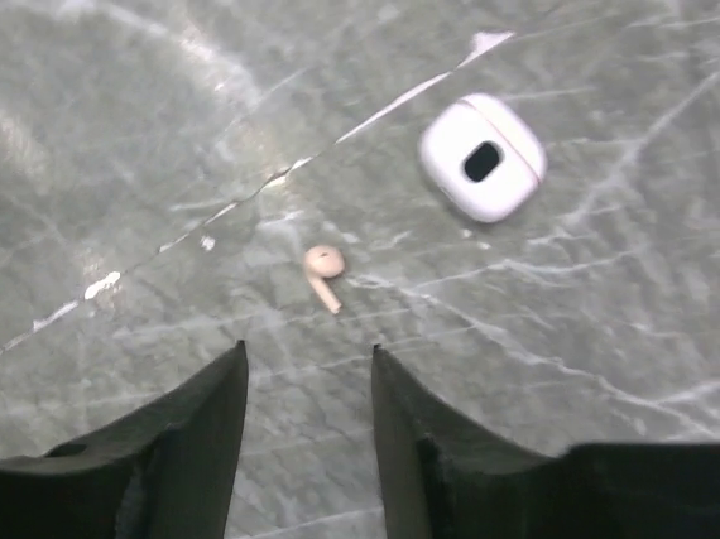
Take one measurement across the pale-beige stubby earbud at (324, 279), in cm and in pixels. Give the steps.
True size ≈ 2.7 cm
Edges: (324, 245), (324, 303)
Apparent size = 303 − 245 = 58 px
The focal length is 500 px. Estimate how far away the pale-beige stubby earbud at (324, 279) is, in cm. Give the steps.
Distance from the camera = focal length × true size ÷ apparent size = 500 × 2.7 ÷ 58 = 23.3 cm
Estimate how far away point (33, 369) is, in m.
0.22
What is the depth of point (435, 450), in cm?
7.5
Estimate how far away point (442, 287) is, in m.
0.24
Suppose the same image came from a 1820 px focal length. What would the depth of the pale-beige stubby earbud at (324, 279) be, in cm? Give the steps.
Distance from the camera = focal length × true size ÷ apparent size = 1820 × 2.7 ÷ 58 = 84.7 cm
